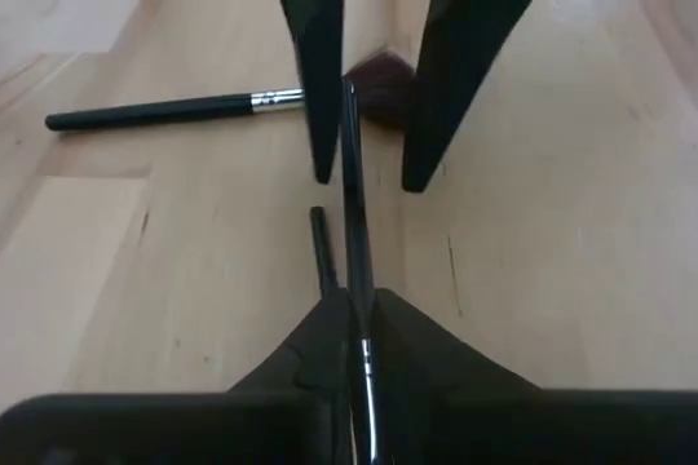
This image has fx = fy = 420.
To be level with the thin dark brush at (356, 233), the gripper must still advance 0.025 m.
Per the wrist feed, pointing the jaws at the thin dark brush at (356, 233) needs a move up.
